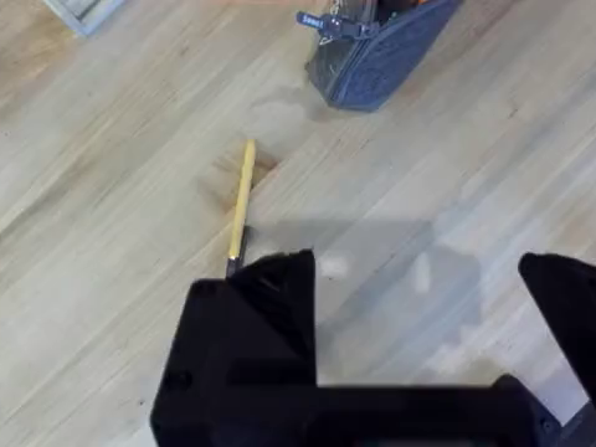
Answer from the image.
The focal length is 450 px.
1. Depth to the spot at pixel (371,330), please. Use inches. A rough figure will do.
17 in
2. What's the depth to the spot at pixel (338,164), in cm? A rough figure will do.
43 cm
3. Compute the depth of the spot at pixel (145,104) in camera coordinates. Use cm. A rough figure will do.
45 cm
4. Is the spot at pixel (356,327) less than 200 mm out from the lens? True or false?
false
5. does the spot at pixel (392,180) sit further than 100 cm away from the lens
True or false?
false
